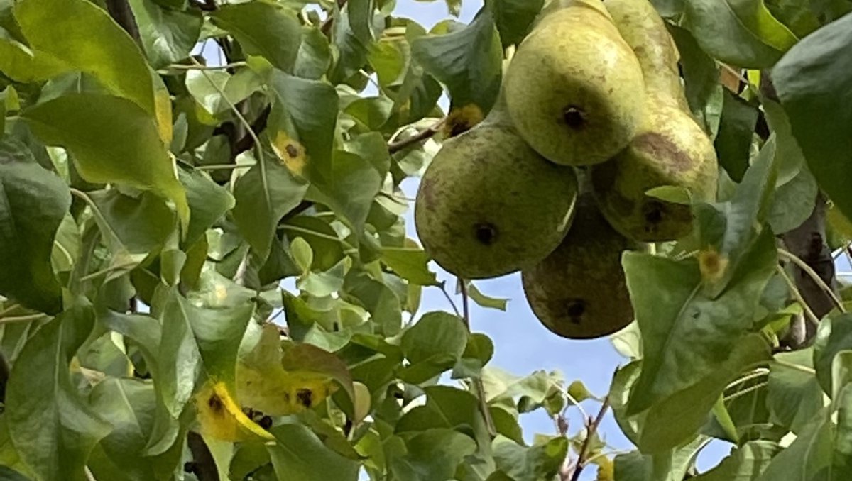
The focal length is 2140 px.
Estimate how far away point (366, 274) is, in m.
1.296
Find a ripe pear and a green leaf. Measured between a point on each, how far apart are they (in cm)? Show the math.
Ripe pear: pixel (493, 201), depth ≈ 95.4 cm
Green leaf: pixel (689, 318), depth ≈ 79.0 cm
Gap across the image ≈ 8.2 cm
Depth gap = 95.4 − 79.0 = 16.4 cm
Distance = √(gap across the image² + depth gap²) = √(8.2² + 16.4²) = 18.3 cm
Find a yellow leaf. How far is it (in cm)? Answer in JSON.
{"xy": [224, 416], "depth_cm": 90.3}
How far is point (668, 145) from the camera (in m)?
0.951
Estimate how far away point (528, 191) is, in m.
0.952
